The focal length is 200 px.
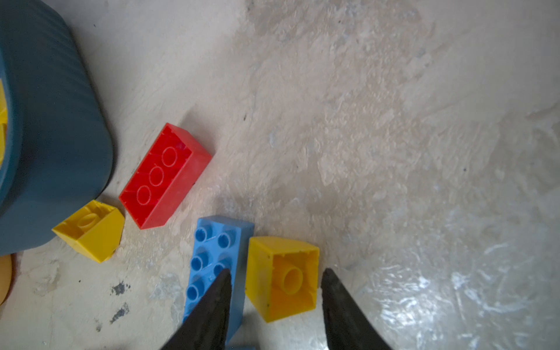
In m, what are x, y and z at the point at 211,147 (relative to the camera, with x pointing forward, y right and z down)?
(0.149, -0.050, -0.018)

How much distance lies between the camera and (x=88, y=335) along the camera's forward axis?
171 millimetres

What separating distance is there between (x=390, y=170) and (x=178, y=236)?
153mm

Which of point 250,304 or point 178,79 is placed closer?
point 250,304

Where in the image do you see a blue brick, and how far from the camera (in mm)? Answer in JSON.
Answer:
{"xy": [212, 251], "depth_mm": 119}

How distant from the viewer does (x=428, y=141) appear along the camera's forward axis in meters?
0.107

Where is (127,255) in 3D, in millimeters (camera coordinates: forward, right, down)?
(165, -126, 66)

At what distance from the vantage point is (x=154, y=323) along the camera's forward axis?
0.496ft

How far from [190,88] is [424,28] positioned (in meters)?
0.162

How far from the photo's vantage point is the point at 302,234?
0.403 feet

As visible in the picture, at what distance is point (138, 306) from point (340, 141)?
7.64 inches

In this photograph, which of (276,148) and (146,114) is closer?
(276,148)

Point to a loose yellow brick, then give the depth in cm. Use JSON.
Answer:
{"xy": [281, 288], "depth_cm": 10.2}

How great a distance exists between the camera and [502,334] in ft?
0.300

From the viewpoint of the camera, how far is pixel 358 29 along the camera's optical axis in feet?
0.406

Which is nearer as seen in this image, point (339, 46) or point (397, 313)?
point (397, 313)

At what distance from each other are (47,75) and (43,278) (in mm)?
184

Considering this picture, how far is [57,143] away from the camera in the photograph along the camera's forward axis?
0.131 metres

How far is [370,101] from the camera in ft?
0.387
